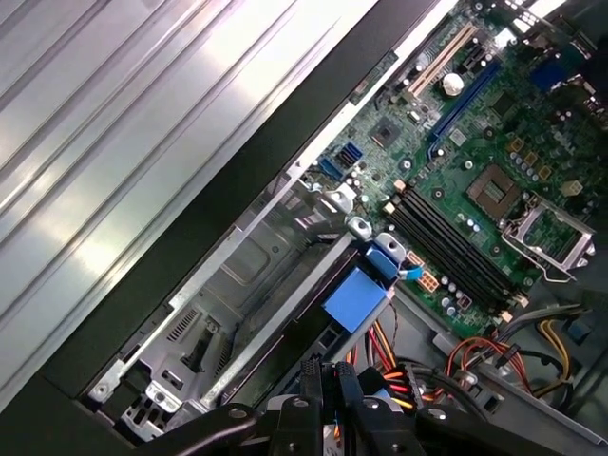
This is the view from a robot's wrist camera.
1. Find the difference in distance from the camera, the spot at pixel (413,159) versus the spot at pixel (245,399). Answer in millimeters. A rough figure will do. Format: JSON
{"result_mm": 152}
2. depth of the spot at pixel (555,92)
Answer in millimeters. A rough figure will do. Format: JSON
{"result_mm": 343}
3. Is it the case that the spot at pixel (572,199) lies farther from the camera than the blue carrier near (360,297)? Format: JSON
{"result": true}
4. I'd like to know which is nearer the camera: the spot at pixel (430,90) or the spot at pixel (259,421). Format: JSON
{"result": "spot at pixel (259,421)"}
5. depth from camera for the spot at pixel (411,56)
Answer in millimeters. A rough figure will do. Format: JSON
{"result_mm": 323}
